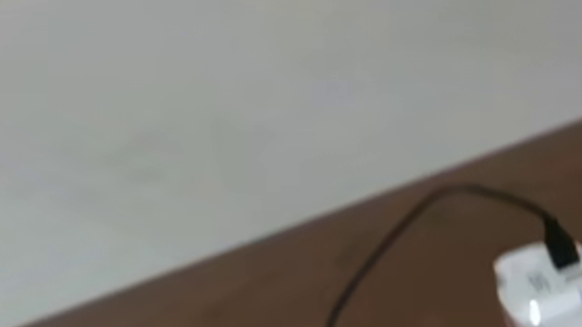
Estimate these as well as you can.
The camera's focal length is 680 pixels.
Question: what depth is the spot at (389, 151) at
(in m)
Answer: approx. 0.683 m

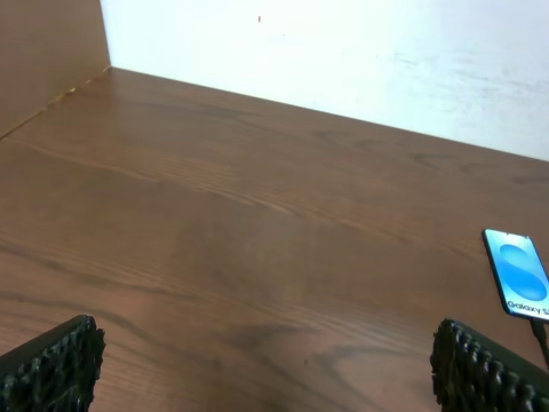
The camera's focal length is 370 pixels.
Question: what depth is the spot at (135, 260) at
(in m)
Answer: approx. 0.476 m

